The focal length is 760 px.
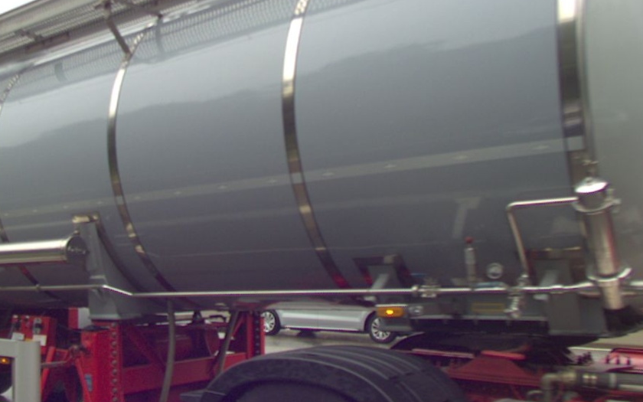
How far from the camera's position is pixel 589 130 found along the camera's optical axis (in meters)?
3.14

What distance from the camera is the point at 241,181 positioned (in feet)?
12.8

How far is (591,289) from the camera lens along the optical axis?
3.11 metres

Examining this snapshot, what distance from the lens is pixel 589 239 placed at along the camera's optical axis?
121 inches

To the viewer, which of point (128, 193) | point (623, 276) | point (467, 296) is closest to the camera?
point (623, 276)

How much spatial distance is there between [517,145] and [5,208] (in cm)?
336

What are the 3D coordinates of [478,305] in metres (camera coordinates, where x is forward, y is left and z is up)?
(3.57, -0.68, -0.46)

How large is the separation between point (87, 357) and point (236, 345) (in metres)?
1.78

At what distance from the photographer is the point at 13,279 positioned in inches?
205

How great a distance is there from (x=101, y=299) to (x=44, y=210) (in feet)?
2.19

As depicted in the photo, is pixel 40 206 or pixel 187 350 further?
pixel 187 350

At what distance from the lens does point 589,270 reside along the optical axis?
3.20 m

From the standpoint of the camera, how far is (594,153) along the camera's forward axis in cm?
316

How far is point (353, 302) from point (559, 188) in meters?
0.88

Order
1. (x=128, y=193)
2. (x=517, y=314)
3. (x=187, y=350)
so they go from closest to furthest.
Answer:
1. (x=517, y=314)
2. (x=128, y=193)
3. (x=187, y=350)

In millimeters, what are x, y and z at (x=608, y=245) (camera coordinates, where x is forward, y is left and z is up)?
(3180, -1085, -175)

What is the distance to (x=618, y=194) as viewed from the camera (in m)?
3.10

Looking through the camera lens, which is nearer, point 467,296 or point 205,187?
point 467,296

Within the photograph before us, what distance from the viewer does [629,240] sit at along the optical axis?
331 centimetres

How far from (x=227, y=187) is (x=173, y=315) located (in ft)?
5.94

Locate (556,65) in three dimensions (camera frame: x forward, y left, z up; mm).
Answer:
(3105, -860, 487)

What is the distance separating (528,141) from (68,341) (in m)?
3.28
